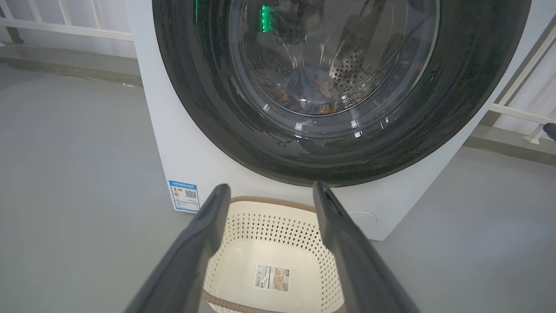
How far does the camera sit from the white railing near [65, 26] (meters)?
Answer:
0.869 metres
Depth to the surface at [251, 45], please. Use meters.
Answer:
0.328 metres
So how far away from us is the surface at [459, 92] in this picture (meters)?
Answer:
0.289 metres
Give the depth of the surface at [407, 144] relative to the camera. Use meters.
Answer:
0.348 metres
